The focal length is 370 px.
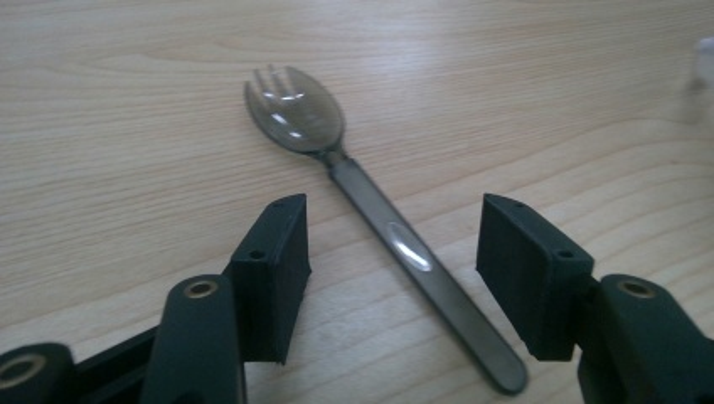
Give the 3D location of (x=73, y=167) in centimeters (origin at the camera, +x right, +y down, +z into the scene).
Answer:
(-9.6, -1.2, 12.2)

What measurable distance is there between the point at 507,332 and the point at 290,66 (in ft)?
0.437

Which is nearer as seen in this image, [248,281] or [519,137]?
[248,281]

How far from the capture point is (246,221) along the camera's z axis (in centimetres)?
11.9

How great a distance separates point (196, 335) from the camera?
2.14 inches

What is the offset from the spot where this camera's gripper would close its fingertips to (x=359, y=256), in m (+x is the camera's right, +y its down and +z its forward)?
(-0.009, 0.010, 0.003)

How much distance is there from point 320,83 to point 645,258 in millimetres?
140

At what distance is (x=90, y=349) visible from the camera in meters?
0.095

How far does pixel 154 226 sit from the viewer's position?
0.115 meters

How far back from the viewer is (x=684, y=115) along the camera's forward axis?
17.0 cm

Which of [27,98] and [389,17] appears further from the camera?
[389,17]

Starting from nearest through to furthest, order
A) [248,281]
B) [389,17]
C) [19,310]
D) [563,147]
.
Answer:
1. [248,281]
2. [19,310]
3. [563,147]
4. [389,17]

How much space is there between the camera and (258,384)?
0.311 ft

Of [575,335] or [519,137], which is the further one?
[519,137]

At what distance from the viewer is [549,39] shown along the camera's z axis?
0.631 feet

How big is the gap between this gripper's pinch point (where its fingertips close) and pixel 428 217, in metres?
0.020

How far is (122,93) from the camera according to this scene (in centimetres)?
14.2

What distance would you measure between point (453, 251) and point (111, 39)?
167 mm

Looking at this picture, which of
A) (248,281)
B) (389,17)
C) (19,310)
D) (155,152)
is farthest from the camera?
(389,17)

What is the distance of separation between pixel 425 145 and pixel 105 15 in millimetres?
156

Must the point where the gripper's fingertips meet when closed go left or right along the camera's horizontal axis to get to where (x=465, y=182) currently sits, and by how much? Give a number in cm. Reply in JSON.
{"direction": "right", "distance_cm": 3.1}

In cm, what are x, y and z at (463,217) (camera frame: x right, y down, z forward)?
(3.7, 0.5, 12.8)

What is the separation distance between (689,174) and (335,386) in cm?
16.5

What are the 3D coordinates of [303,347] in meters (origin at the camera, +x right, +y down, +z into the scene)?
(-0.015, 0.040, 0.101)

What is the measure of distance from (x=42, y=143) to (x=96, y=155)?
0.019 metres

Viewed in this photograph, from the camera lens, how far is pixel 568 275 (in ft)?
0.225

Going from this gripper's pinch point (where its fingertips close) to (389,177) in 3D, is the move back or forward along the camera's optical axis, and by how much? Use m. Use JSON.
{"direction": "forward", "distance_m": 0.021}
